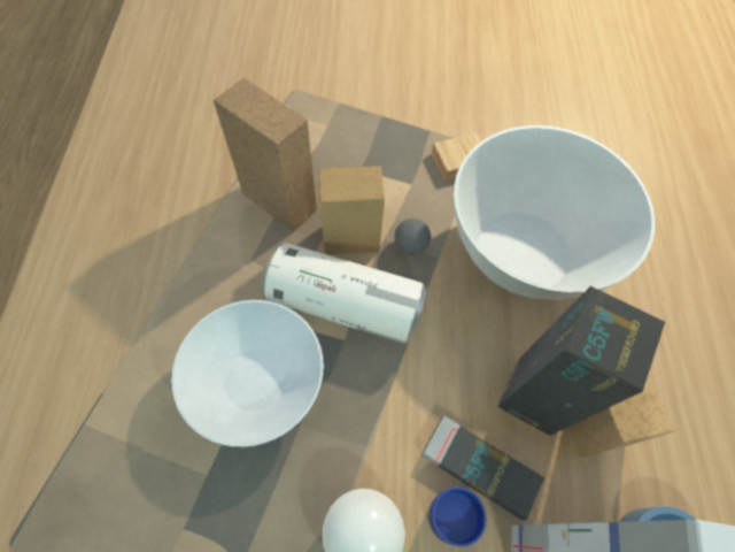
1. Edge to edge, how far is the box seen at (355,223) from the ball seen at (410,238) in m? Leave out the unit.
0.014
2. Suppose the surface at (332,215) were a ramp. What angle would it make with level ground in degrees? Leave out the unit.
90
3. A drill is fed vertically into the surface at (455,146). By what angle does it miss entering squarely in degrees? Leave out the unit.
0
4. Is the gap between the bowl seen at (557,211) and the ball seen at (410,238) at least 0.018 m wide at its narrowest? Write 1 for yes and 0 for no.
1
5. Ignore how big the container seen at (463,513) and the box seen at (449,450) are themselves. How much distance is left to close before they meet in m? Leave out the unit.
0.007
